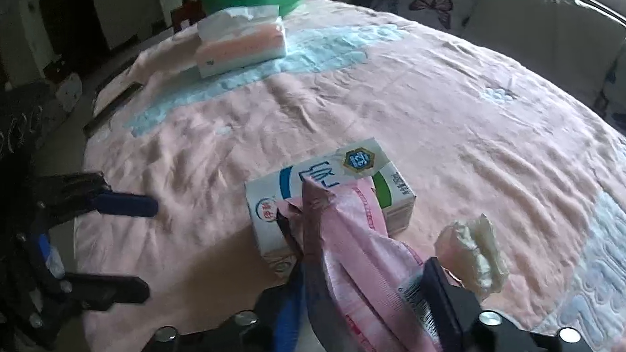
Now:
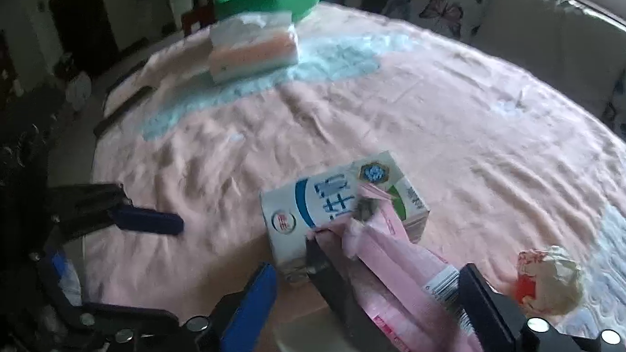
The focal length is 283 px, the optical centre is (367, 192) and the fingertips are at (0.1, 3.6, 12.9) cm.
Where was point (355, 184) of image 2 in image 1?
[340, 170]
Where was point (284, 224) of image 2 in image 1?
[267, 212]
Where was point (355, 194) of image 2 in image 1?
[340, 181]
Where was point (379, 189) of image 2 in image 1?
[364, 175]
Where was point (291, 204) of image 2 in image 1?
[275, 192]
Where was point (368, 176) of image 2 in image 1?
[353, 162]
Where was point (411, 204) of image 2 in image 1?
[397, 189]
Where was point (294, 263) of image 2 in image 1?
[280, 252]
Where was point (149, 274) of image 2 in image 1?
[138, 268]
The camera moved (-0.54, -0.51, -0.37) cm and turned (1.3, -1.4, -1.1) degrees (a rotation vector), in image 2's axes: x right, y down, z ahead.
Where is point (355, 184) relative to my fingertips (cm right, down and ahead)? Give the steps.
In image 1: (340, 170)
Lens distortion: small
With the camera's turn undone = (340, 170) rotated by (-1.3, 1.4, 1.1) degrees = (347, 176)
Parallax in x = 347 − 355 = -8 px, too small to triangulate
Estimated depth ≈ 20.1 cm
Right of the camera = (x − centre x) × depth ÷ focal length = (355 − 367) × 20.1 ÷ 283 = -0.9 cm
Down from the camera = (y − centre y) × depth ÷ focal length = (184 − 192) × 20.1 ÷ 283 = -0.6 cm
From the fingertips = (right, down, depth) − fingertips = (-0.9, -0.6, 20.1) − (0.1, 3.6, 12.9) = (-1.0, -4.2, 7.2) cm
Is that point where the fingertips would close? no
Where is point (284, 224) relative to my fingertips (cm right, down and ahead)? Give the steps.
In image 1: (267, 212)
Lens distortion: small
With the camera's turn undone = (267, 212) rotated by (-1.3, 1.4, 1.1) degrees = (274, 216)
Parallax in x = 274 − 284 = -10 px
Pixels from centre = 274 − 367 = -93 px
Depth = (focal length × move right − pixels from centre × move ahead) ÷ parallax = (283 × (-0.54) − (-93) × (-0.37)) ÷ (-10) = (-152.82 − 34.41) ÷ (-10) = -187.23 ÷ (-10) = 18.7 cm
Right of the camera ≈ -5.7 cm
Down from the camera ≈ 2.2 cm
From the fingertips = (right, down, depth) − fingertips = (-5.7, 2.2, 18.7) − (0.1, 3.6, 12.9) = (-5.8, -1.4, 5.8) cm
Is that point where the fingertips would close? no
